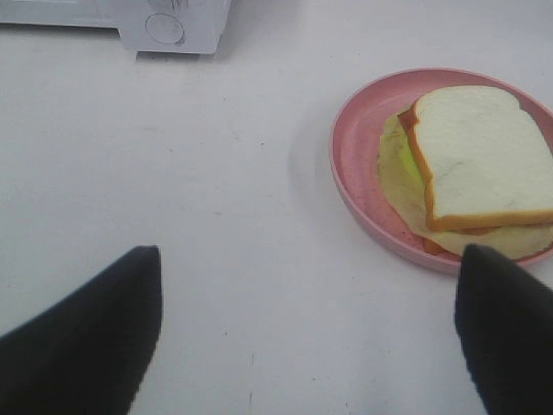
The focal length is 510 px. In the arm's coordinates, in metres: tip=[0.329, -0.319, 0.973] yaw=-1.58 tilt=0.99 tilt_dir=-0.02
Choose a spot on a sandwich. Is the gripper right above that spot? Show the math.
Sandwich: pixel (485, 164)
Spot straight below the gripper: below the picture
Gap right in the picture ≈ 0.140 m
Gap up in the picture ≈ 0.170 m
Picture right, in the arm's axes = (cos(yaw), sin(yaw)) = (cos(-1.58), sin(-1.58)) = (-0.009, -1.000)
Picture up, in the arm's axes = (-sin(yaw), cos(yaw)) = (1.000, -0.009)
Move = gap right × picture right + gap up × picture up = 0.140 × (-0.009, -1.000) + 0.170 × (1.000, -0.009) = (0.169, -0.142) m
New position = tip + move = (0.329, -0.319) + (0.169, -0.142) = (0.498, -0.461) m
Length of the move = √(0.169² + (-0.142)²) = 0.221 m
Lined up (within 0.02 m)? 0.221 ≥ 0.02, so no
